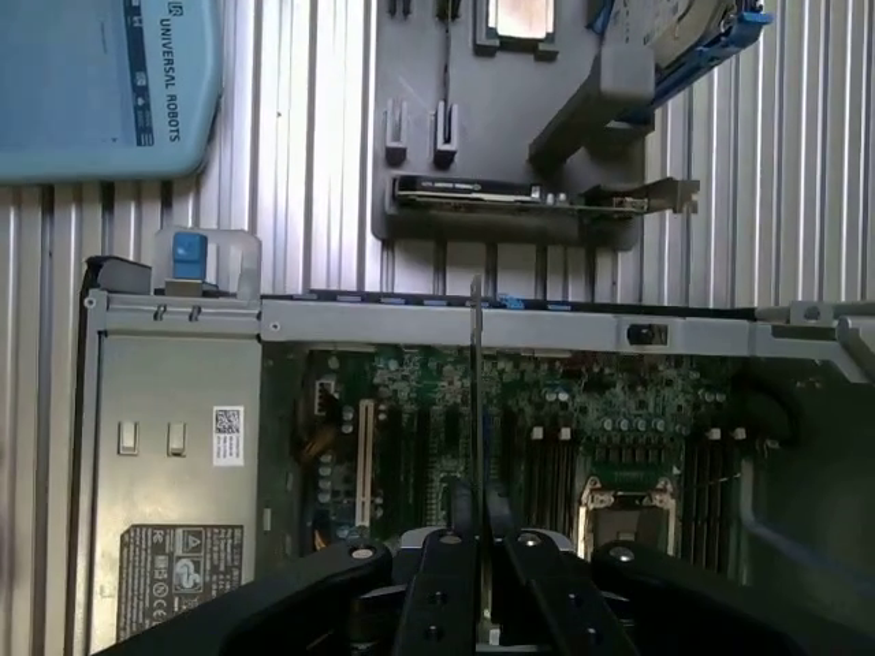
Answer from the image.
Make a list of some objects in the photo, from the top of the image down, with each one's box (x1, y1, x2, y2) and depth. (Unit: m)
- hard drive: [0, 0, 221, 183], 0.351 m
- computer processor: [474, 0, 559, 60], 0.391 m
- open computer server chassis: [67, 260, 875, 655], 0.230 m
- green motherboard: [302, 347, 738, 552], 0.401 m

